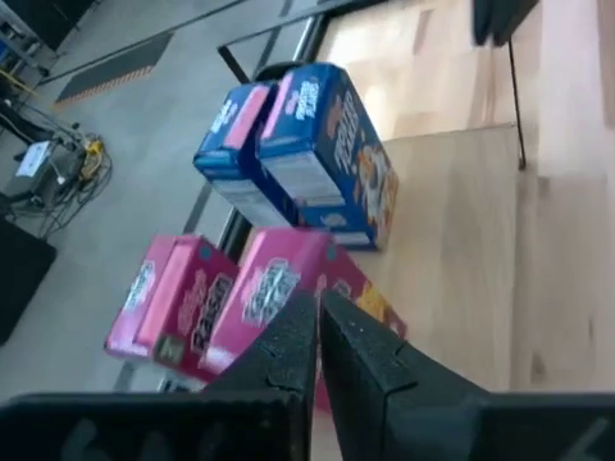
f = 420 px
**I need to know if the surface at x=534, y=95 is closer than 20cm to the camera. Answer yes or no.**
No

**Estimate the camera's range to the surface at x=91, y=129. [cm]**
314.5

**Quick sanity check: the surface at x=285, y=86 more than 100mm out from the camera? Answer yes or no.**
Yes

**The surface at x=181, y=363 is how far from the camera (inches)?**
8.4

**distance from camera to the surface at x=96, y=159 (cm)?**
278.1

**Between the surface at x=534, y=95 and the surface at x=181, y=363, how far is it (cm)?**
37.6

